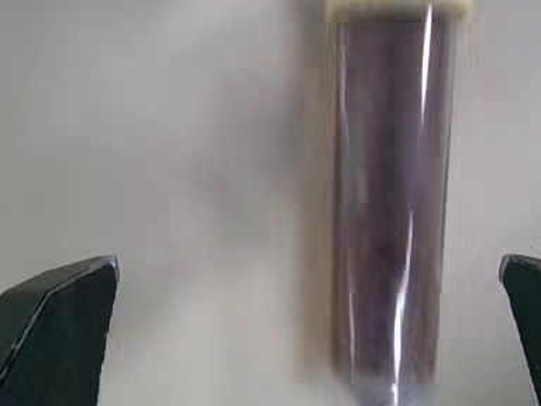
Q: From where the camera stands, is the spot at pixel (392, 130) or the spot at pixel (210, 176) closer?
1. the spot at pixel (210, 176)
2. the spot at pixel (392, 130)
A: 2
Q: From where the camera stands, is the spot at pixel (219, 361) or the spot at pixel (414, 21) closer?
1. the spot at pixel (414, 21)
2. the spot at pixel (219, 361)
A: 1
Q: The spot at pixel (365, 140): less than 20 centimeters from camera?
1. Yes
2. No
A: 1
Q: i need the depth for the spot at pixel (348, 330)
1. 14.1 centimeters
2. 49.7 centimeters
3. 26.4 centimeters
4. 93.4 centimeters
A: 1
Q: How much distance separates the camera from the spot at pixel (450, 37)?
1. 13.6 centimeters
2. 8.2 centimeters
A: 1
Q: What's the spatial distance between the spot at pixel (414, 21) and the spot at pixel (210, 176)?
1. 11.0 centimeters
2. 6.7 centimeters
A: 2
